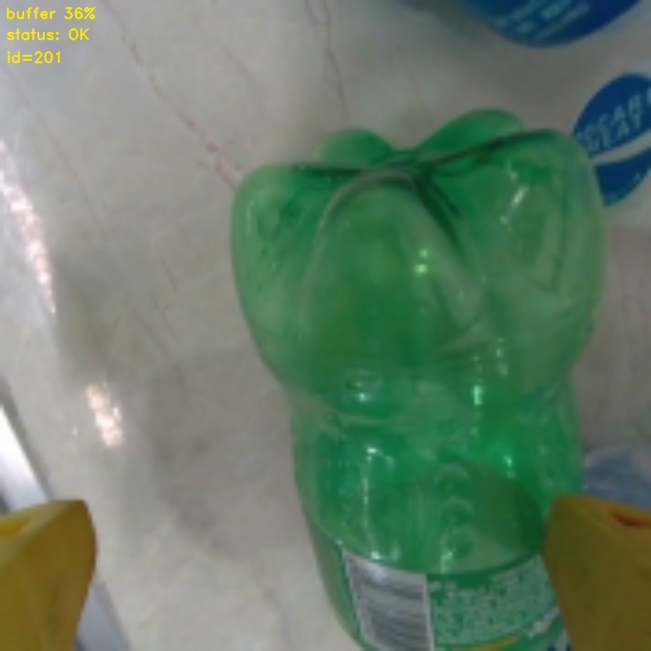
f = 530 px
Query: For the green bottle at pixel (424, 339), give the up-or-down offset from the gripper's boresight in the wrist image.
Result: Jog 0.037 m up.
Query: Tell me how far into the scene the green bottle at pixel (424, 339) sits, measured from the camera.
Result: 0.076 m, roughly.
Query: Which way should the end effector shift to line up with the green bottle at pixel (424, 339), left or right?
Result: Right, I think.
